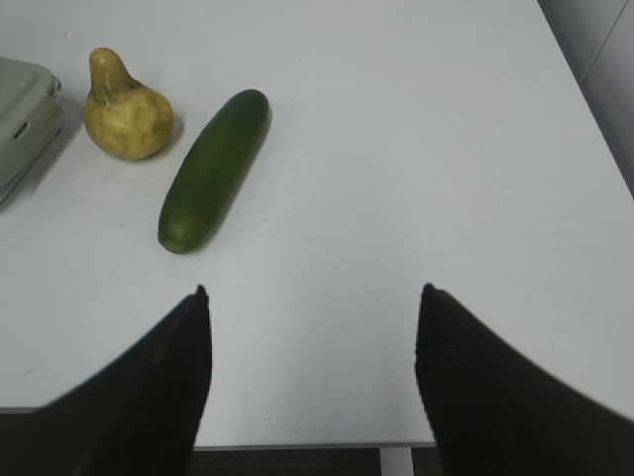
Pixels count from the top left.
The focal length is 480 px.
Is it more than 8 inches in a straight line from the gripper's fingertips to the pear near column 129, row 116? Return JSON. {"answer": true}
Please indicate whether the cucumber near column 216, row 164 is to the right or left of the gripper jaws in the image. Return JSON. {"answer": "left"}
